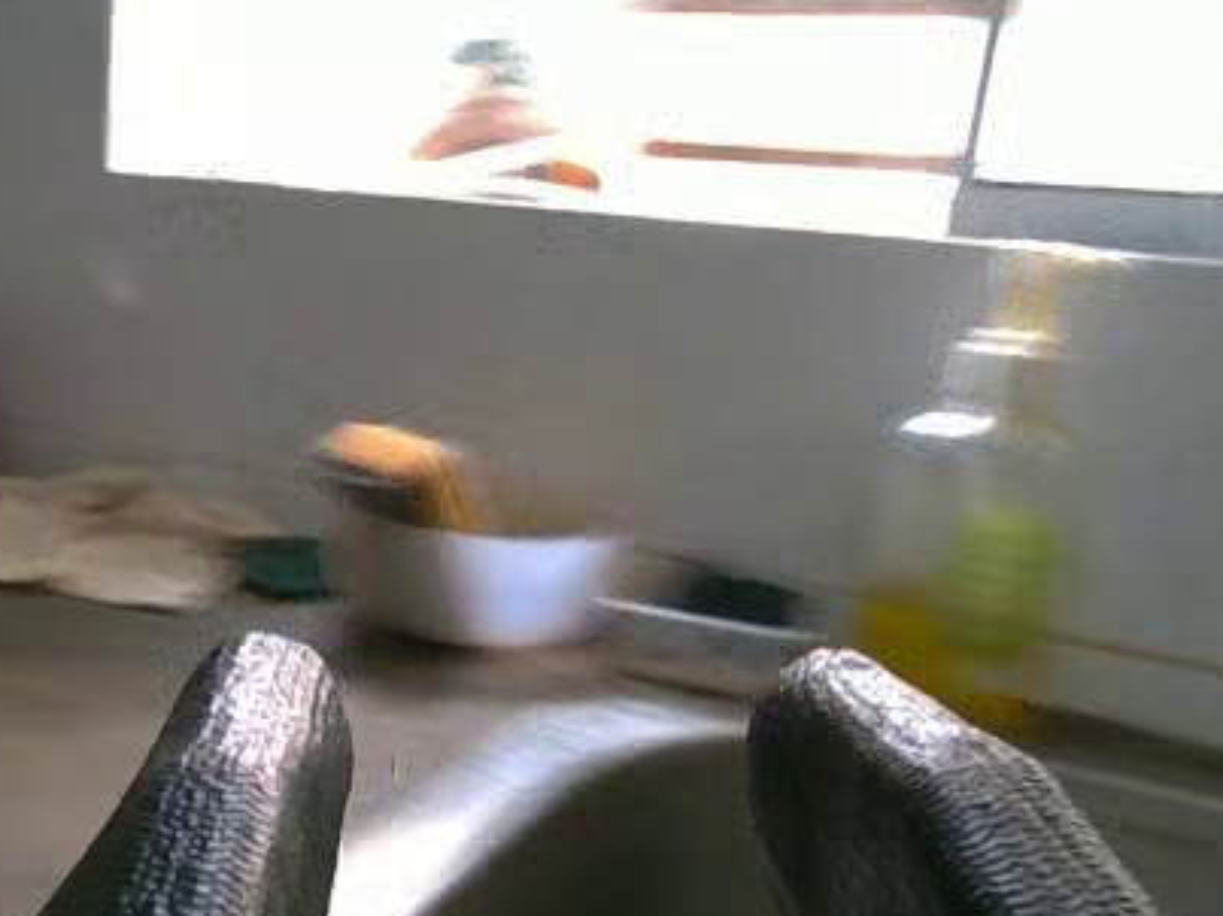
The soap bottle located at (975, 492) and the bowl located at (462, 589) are 20.3 centimetres apart.
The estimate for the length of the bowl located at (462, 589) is 11.7 centimetres.
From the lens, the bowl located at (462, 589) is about 51.6 centimetres away.
